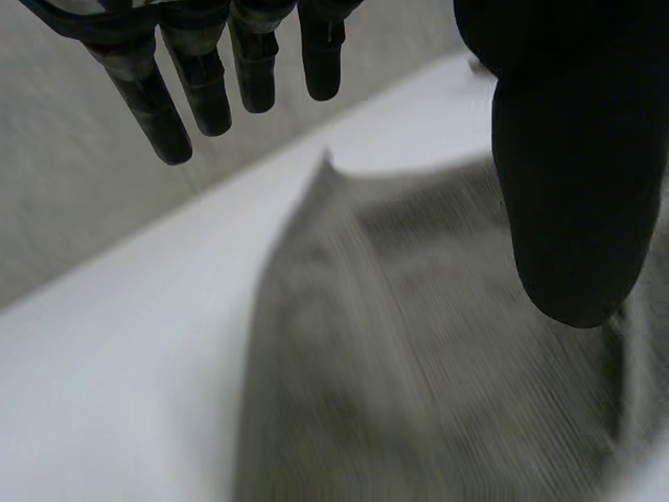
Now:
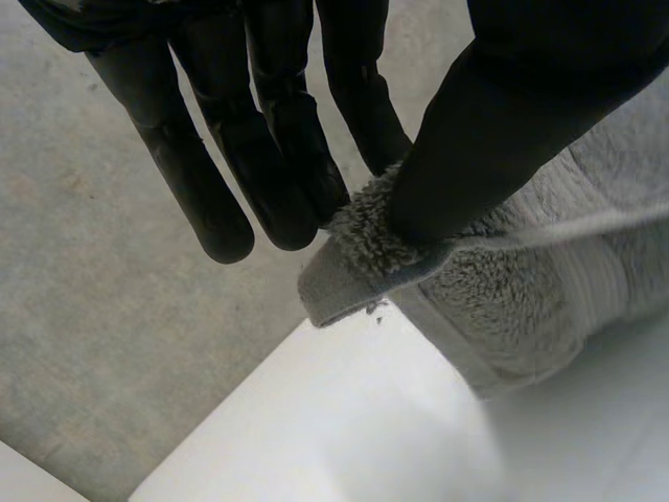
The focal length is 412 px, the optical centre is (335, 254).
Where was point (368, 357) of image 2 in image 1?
[180, 280]
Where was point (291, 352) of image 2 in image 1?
[91, 273]
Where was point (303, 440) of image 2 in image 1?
[66, 367]
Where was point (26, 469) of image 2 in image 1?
out of view
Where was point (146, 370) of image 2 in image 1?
out of view
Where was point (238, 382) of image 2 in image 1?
[11, 302]
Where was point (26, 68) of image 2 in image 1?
out of view
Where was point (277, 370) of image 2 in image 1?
[67, 291]
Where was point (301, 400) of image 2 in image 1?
[83, 322]
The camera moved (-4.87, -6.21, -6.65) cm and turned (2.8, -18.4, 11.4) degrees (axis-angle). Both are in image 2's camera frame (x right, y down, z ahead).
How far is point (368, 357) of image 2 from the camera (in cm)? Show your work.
Match in image 1: (180, 280)
Lens distortion: small
With the camera's turn undone = (180, 280) rotated by (-2.8, 18.4, -11.4) degrees = (327, 314)
Disparity in y = 314 - 357 = -43 px
Pixels from centre = 314 - 254 = 60 px
Depth = (focal length * move down - pixels from centre * move ahead) / disparity = (412 * (-6.21) - 60 * (-6.65)) / (-43) = (-2558.52 - (-399)) / (-43) = -2159.52 / (-43) = 50.2 cm
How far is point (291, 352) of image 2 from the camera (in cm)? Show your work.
Match in image 1: (91, 273)
Lens distortion: small
With the camera's turn undone = (91, 273) rotated by (-2.8, 18.4, -11.4) degrees = (253, 320)
Disparity in x = 253 - 291 = -38 px
Pixels from centre = 253 - 335 = -82 px
Depth = (focal length * move right - pixels from centre * move ahead) / disparity = (412 * (-4.87) - (-82) * (-6.65)) / (-38) = (-2006.44 - 545.3) / (-38) = -2551.74 / (-38) = 67.2 cm
